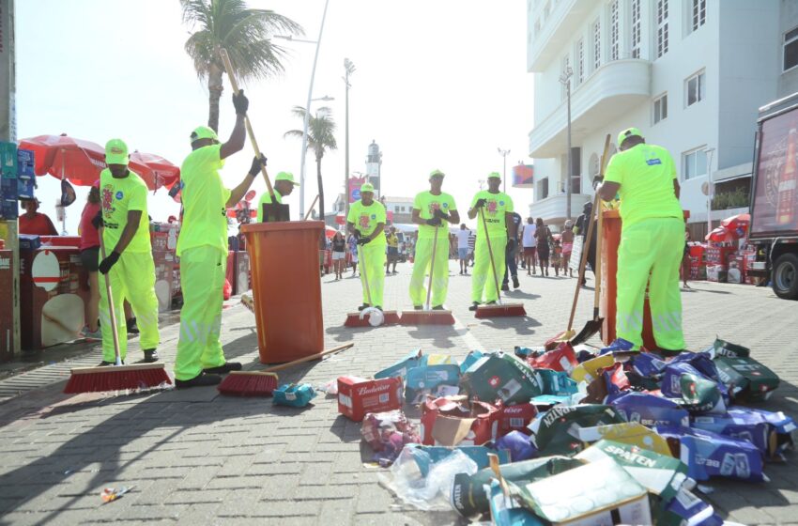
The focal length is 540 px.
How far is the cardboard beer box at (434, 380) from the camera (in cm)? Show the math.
Endpoints: (404, 387), (459, 378)
Actual size ≈ 38.5 cm
Size in the image = √((459 − 404)² + (387 − 378)²) = 56 px
Distance from the camera = focal length × actual size / size in the image = 540 × 38.5 / 56 = 371.2 cm
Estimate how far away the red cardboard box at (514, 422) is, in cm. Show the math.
Endpoints: (498, 412), (537, 412)
Actual size ≈ 20.7 cm
Size in the image = 537 − 498 = 39 px
Distance from the camera = focal length × actual size / size in the image = 540 × 20.7 / 39 = 286.6 cm
